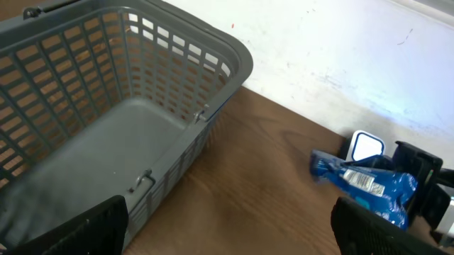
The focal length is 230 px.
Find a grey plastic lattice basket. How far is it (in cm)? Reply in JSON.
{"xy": [123, 73], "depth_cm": 51.2}
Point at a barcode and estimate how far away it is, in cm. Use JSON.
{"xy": [360, 180], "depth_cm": 25.9}
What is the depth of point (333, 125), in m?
0.679
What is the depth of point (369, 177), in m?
0.253
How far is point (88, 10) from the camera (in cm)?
37.2
